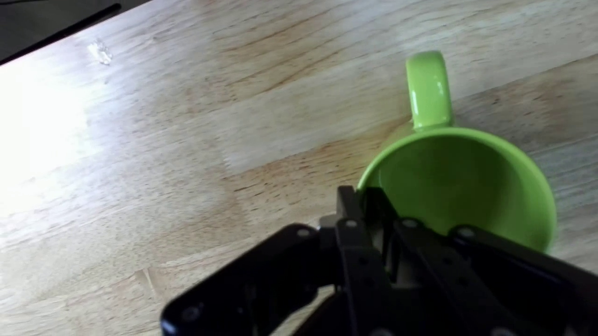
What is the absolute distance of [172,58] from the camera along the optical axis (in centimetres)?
25.3

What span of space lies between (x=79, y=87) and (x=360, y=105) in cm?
21.4

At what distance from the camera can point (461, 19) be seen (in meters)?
0.230

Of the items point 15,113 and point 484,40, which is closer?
point 484,40

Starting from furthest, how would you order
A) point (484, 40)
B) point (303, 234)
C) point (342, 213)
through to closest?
point (484, 40), point (342, 213), point (303, 234)

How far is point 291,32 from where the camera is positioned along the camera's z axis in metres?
0.242

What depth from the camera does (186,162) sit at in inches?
10.52

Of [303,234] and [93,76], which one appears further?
[93,76]

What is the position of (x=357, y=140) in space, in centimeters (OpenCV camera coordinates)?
(4.2, -2.2, 25.2)

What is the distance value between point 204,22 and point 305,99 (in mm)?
91

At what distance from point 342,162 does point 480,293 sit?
177 millimetres

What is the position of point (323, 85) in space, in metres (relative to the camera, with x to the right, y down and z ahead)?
(0.016, -0.061, 0.247)

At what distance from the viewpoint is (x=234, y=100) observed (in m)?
0.254

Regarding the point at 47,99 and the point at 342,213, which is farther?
the point at 47,99

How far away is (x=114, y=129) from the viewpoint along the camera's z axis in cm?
26.7

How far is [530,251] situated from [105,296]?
0.318m

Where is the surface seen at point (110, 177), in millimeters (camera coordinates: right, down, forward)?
(-153, 6, 275)

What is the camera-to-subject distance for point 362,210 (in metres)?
0.152

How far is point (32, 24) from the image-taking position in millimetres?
941

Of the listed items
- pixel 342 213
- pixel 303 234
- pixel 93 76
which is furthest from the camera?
pixel 93 76

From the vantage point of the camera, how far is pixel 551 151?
9.53 inches

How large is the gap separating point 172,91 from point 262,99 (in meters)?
0.068

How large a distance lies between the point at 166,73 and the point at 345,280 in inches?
8.77
